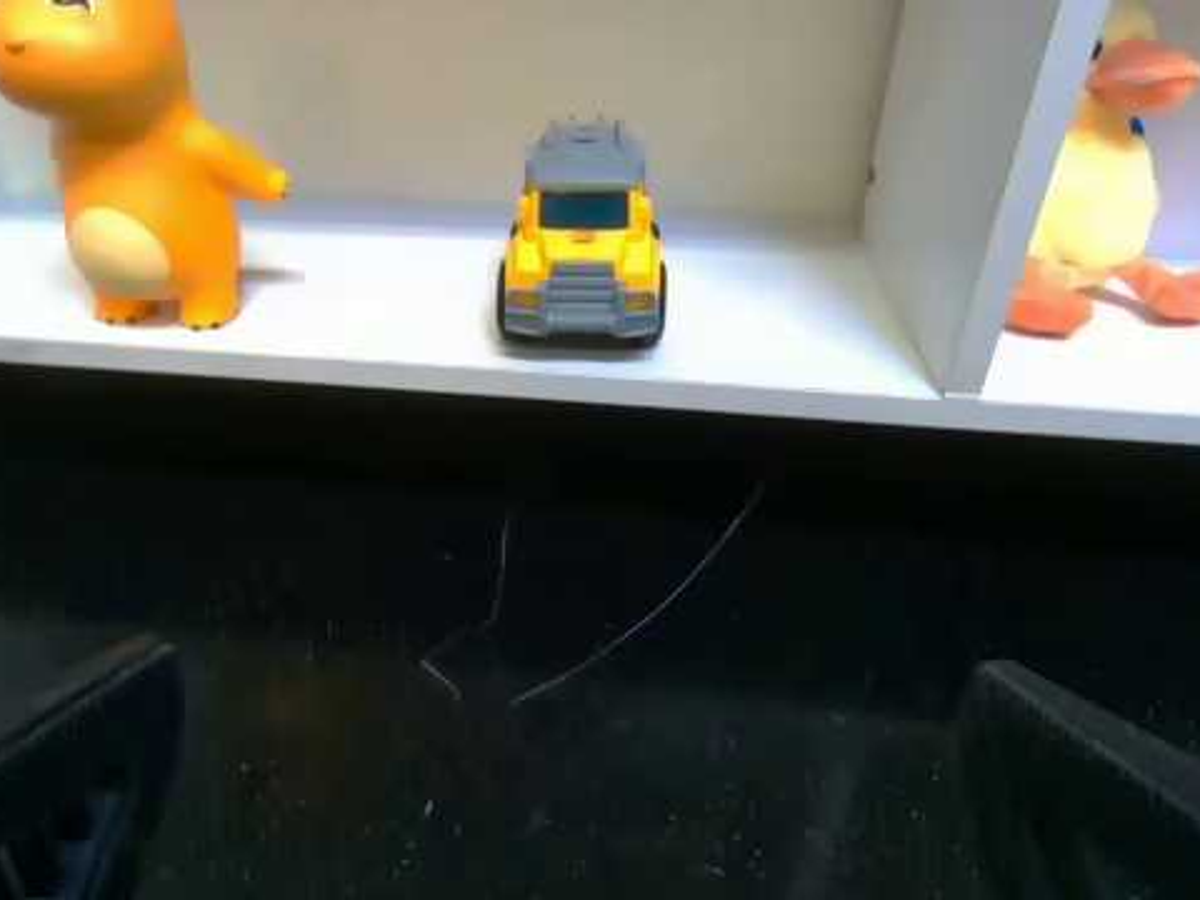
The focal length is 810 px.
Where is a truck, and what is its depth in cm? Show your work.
Location: (583, 236)
Edge pixels: (514, 225), (659, 236)
Size in the image = sqrt((659 - 514)**2 + (236 - 225)**2) = 145 px
Real size ~ 5.2 cm
Depth = focal length * real size / size in the image = 810 * 5.2 / 145 = 29.0 cm
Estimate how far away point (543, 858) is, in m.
0.24
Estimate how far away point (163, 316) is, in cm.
34.1
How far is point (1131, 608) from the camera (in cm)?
31.6
